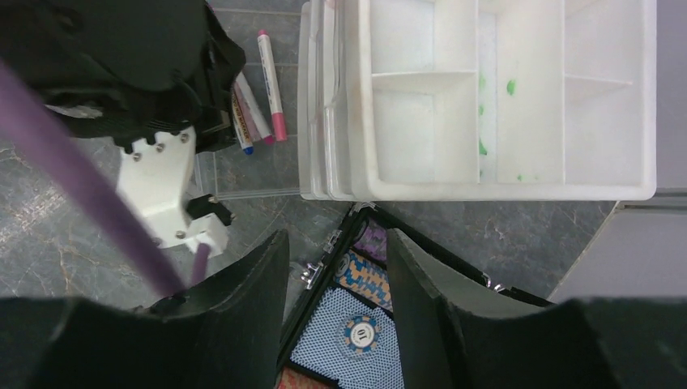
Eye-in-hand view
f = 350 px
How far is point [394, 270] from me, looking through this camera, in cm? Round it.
Somewhere near 12 cm.
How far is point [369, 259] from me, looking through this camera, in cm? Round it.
Somewhere near 40 cm.
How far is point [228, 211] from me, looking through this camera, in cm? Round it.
Somewhere near 23 cm.
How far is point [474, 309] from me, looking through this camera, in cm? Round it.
Somewhere near 7 cm.
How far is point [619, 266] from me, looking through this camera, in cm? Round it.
Somewhere near 52 cm.
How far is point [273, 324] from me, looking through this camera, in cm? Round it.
Somewhere near 10 cm.
